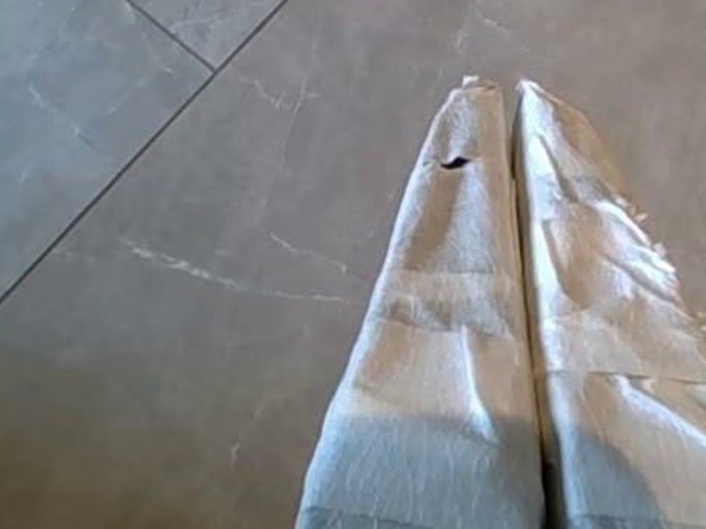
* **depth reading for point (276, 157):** 28.4 inches
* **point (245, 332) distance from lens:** 27.4 inches
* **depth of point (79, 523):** 26.7 inches
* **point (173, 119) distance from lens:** 28.8 inches
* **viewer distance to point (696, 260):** 26.9 inches
